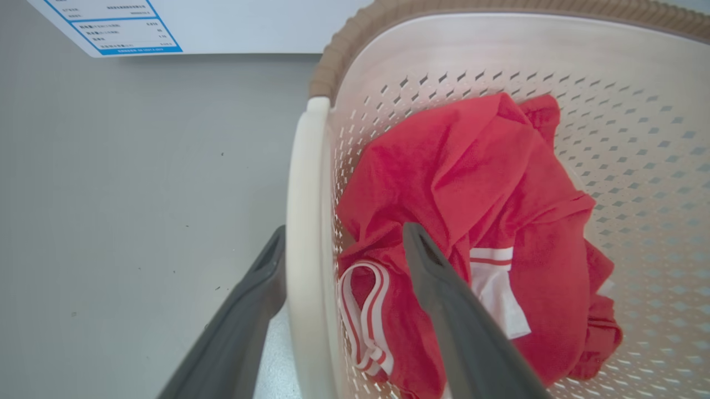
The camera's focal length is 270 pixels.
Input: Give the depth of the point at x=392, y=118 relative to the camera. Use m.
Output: 0.186m
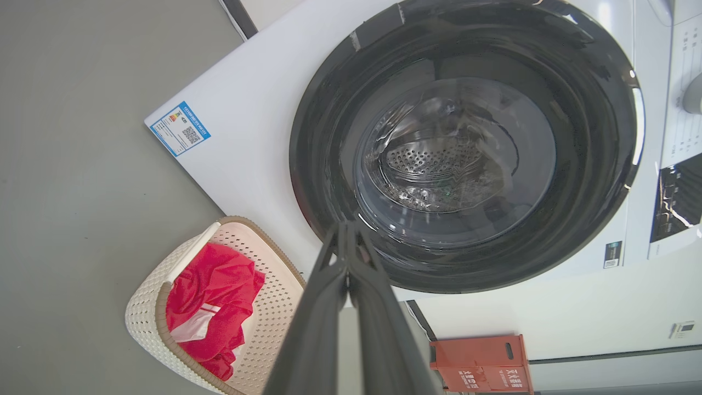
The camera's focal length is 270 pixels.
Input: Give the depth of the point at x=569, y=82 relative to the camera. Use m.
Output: 0.305m
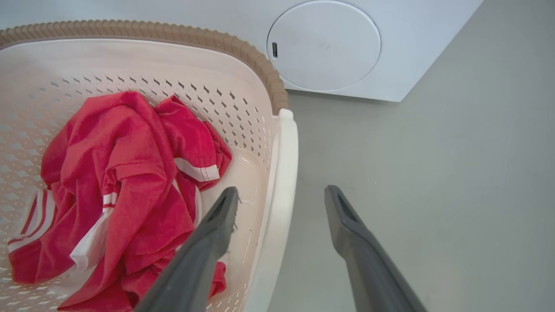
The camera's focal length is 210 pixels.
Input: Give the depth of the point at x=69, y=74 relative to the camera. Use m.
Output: 0.188m
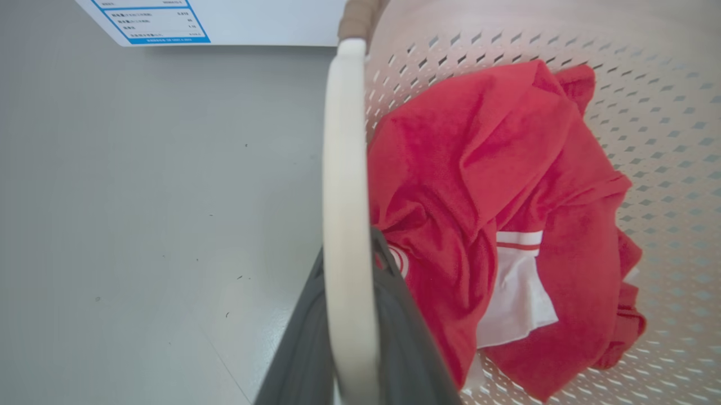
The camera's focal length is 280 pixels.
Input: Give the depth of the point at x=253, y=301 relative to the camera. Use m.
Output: 0.214m
